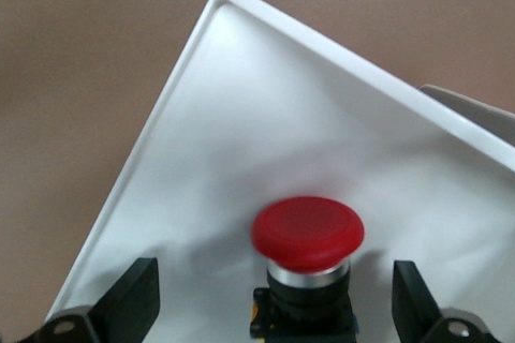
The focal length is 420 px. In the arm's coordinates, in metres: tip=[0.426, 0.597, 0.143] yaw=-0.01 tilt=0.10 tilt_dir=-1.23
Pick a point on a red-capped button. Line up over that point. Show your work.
Red-capped button: pixel (307, 234)
Spot straight below the gripper: (280, 272)
Offset right in the picture ≈ 0.011 m
Offset up in the picture ≈ 0.026 m
Picture right, in the arm's axes = (cos(yaw), sin(yaw)) = (cos(-0.01), sin(-0.01)) = (1.000, -0.010)
Picture up, in the arm's axes = (-sin(yaw), cos(yaw)) = (0.010, 1.000)
Move = offset right × picture right + offset up × picture up = 0.011 × (1.000, -0.010) + 0.026 × (0.010, 1.000) = (0.011, 0.026) m
New position = tip + move = (0.426, 0.597) + (0.011, 0.026) = (0.437, 0.623) m
Distance to move = √(0.011² + 0.026²) = 0.028 m
Lined up to begin with (within 0.02 m)? 0.028 ≥ 0.02, so no
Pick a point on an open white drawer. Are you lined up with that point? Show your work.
Open white drawer: pixel (177, 108)
Spot straight below the gripper: (280, 272)
Offset right in the picture ≈ -0.034 m
Offset up in the picture ≈ 0.068 m
Picture right, in the arm's axes = (cos(yaw), sin(yaw)) = (cos(-0.01), sin(-0.01)) = (1.000, -0.010)
Picture up, in the arm's axes = (-sin(yaw), cos(yaw)) = (0.010, 1.000)
Move = offset right × picture right + offset up × picture up = -0.034 × (1.000, -0.010) + 0.068 × (0.010, 1.000) = (-0.033, 0.068) m
New position = tip + move = (0.426, 0.597) + (-0.033, 0.068) = (0.393, 0.665) m
Distance to move = √((-0.033)² + 0.068²) = 0.076 m
Lined up (within 0.02 m)? 0.076 ≥ 0.02, so no
